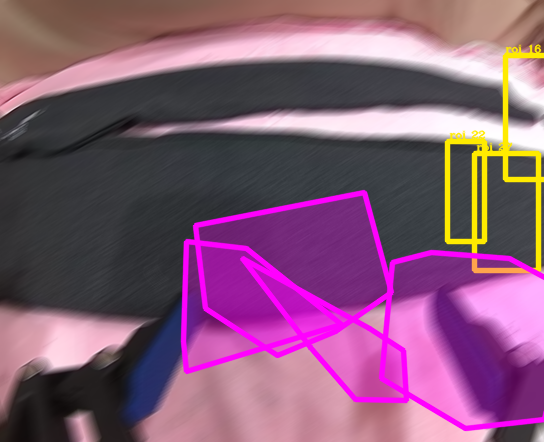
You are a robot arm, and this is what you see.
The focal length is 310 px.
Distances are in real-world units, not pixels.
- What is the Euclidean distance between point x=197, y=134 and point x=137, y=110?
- 8.6cm
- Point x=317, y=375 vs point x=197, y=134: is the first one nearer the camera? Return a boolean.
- True
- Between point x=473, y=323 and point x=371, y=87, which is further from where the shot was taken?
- Point x=371, y=87
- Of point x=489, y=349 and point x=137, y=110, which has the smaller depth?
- Point x=489, y=349
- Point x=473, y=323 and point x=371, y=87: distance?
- 29.0cm
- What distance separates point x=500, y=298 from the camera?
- 13.5cm
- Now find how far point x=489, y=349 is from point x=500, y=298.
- 9.9cm
